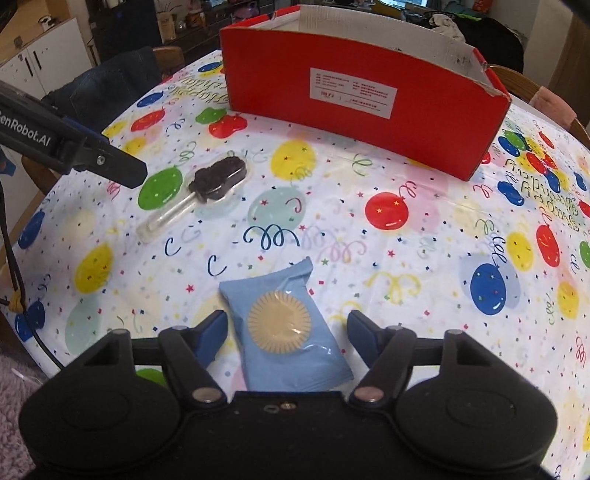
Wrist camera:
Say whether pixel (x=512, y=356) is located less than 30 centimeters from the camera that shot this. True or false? True
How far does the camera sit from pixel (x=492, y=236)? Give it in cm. Roughly 20.2 centimeters
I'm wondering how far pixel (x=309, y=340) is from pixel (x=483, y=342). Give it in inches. Roughly 5.1 inches
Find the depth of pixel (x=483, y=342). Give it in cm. Roughly 15.5 centimeters
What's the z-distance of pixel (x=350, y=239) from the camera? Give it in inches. Roughly 7.9 inches
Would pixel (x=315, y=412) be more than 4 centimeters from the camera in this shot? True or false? True
